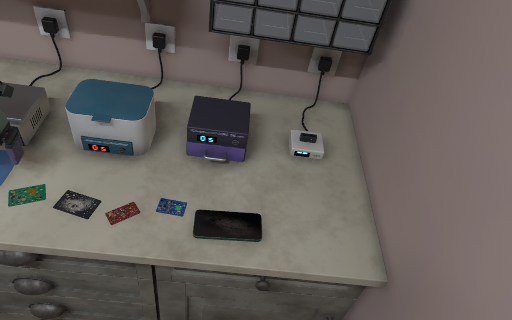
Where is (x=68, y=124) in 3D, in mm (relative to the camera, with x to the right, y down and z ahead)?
(-490, -93, 1000)

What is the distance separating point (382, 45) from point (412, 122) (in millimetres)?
315

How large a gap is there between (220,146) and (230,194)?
12.5 cm

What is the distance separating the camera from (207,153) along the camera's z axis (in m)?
0.97

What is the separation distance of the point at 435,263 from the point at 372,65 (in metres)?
0.61

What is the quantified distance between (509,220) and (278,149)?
62.0cm

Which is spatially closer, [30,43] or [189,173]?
[189,173]

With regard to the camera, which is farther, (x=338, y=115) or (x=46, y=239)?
(x=338, y=115)

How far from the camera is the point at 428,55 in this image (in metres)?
0.76

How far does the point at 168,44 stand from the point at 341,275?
0.78 m

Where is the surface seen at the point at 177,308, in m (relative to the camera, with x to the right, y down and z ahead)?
(-0.211, 0.400, 1.031)

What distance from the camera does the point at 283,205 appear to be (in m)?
0.91

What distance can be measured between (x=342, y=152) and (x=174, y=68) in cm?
56.4

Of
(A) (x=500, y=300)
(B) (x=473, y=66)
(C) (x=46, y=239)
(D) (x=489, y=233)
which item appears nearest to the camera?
(A) (x=500, y=300)

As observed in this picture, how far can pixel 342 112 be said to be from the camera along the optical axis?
1202 millimetres

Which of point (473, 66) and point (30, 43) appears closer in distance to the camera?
point (473, 66)

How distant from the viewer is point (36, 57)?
1.16m

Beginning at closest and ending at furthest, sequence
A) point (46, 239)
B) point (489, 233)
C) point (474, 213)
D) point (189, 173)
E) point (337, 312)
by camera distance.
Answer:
point (489, 233)
point (474, 213)
point (46, 239)
point (189, 173)
point (337, 312)

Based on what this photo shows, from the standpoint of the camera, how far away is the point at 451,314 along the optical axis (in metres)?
0.59

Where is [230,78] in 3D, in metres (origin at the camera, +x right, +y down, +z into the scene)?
(-0.079, -0.253, 1.190)

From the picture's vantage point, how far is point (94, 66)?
3.857ft

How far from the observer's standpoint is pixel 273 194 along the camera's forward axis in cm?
92.9

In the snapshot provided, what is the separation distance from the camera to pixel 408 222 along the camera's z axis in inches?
29.76
